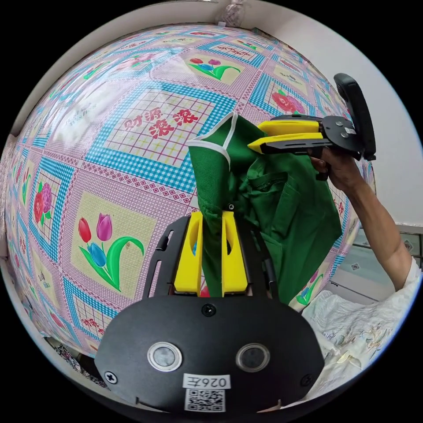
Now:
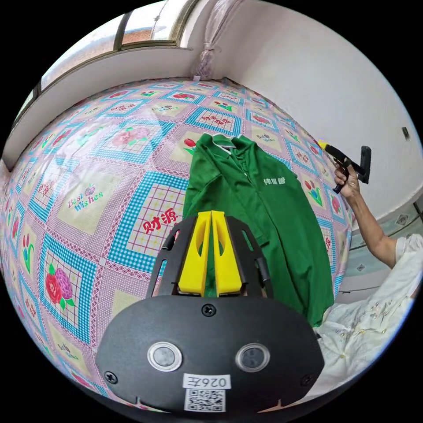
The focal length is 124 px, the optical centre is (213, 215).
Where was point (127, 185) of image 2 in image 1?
[120, 94]
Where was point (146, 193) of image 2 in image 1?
[137, 97]
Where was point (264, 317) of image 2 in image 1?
on the gripper
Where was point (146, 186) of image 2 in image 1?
[139, 92]
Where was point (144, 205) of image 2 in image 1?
[131, 107]
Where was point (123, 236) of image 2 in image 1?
[103, 136]
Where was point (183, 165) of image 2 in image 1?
[183, 75]
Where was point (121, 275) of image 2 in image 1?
[92, 174]
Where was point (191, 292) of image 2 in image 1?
on the gripper
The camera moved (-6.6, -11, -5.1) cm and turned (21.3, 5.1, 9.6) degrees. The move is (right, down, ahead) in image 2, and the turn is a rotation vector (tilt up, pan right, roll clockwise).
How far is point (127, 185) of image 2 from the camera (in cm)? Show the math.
Match in image 1: (120, 94)
Lens distortion: too large to triangulate
Depth ≈ 28.4 cm
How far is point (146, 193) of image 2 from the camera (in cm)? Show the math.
Match in image 1: (137, 97)
Lens distortion: too large to triangulate
Depth ≈ 29.3 cm
